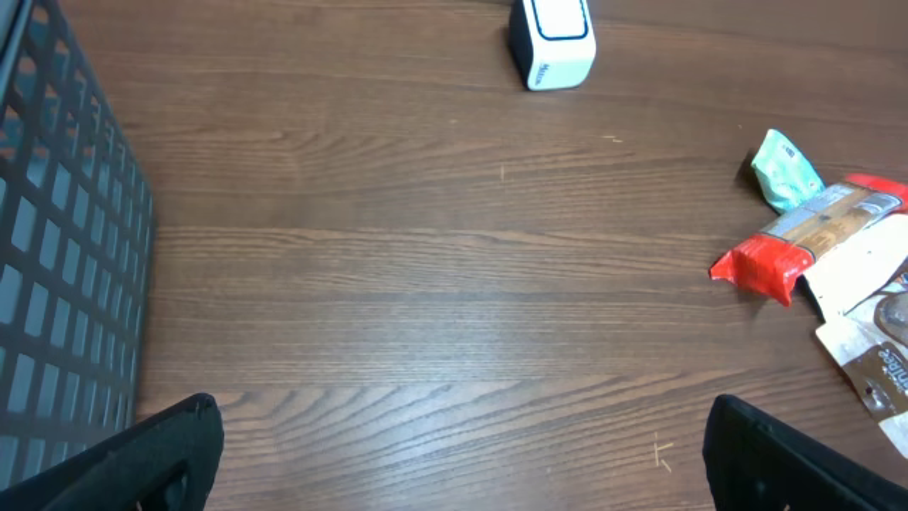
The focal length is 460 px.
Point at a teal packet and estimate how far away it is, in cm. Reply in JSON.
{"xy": [786, 175], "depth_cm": 58.6}
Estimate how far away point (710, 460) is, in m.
0.087
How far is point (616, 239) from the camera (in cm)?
53.8
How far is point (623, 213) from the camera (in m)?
0.556
